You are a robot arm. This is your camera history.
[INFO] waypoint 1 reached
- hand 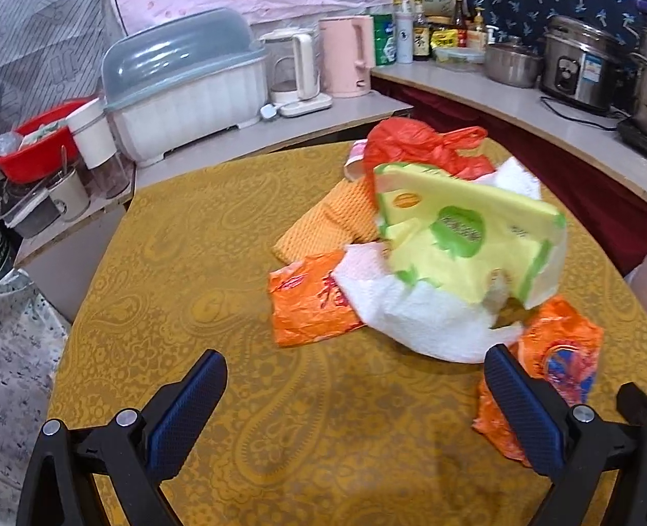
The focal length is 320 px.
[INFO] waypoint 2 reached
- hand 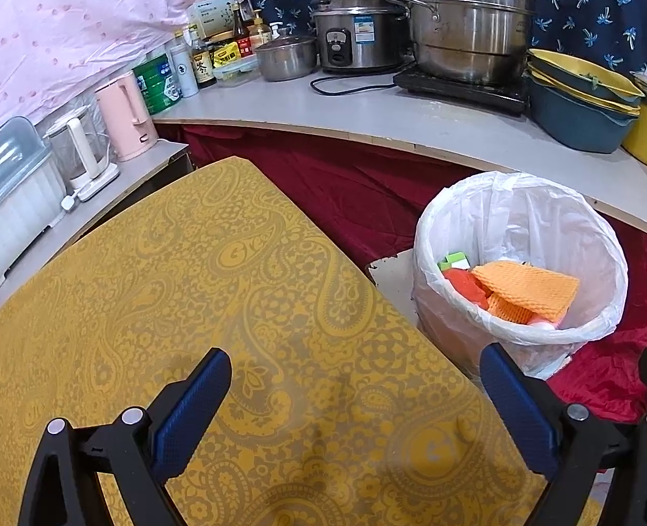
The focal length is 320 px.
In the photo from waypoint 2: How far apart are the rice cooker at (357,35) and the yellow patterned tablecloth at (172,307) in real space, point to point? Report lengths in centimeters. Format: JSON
{"value_cm": 72.9}
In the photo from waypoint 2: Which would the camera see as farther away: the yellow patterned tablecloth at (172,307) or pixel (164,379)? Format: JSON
{"value": "yellow patterned tablecloth at (172,307)"}
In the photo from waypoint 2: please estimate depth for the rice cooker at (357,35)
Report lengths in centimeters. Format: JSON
{"value_cm": 63.7}
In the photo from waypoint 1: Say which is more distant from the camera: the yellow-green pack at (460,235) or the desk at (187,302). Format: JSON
{"value": "desk"}
